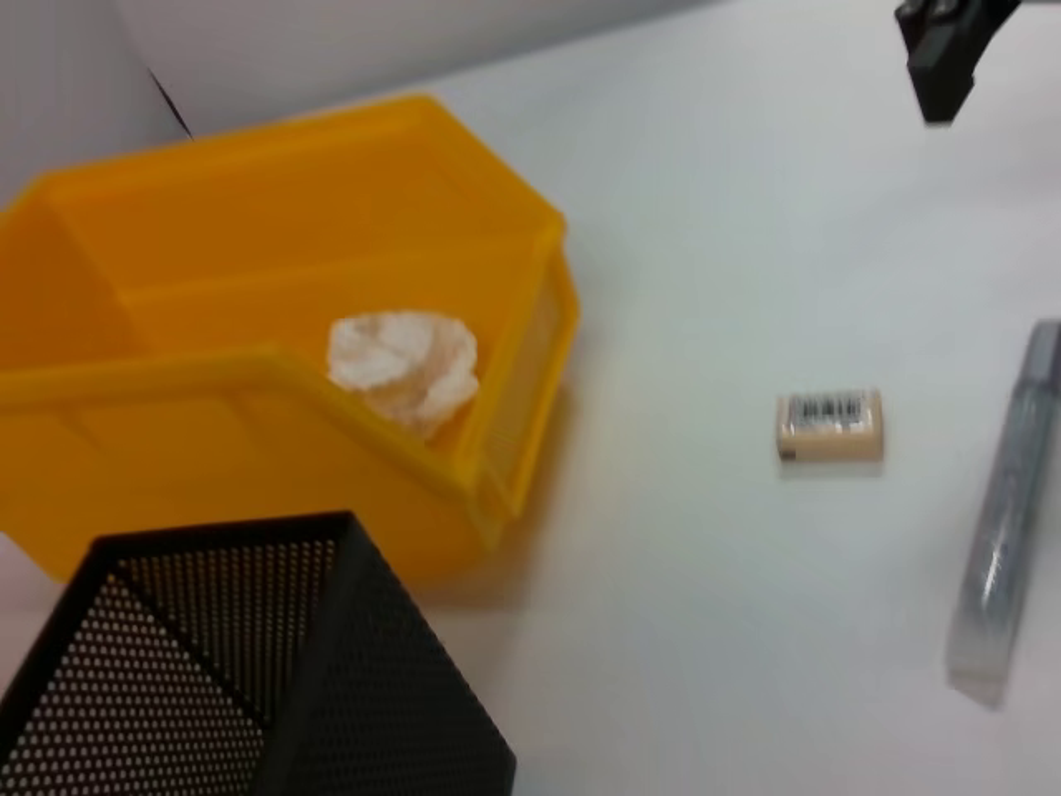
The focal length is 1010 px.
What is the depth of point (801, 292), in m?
0.398
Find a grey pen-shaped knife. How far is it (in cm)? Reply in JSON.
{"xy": [1007, 516], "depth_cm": 28.0}
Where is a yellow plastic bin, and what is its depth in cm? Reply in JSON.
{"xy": [201, 417], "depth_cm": 29.1}
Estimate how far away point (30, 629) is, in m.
0.396
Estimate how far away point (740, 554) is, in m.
0.313
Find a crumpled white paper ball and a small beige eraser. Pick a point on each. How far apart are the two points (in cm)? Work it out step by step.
Crumpled white paper ball: pixel (402, 370), depth ≈ 36.9 cm
Small beige eraser: pixel (829, 425), depth ≈ 32.5 cm
Offset across the image ≈ 14.4 cm
Depth offset = 36.9 - 32.5 = 4.4 cm
Straight-line distance = sqrt(offset across the image^2 + depth offset^2) = sqrt(14.4^2 + 4.4^2) = 15.1 cm
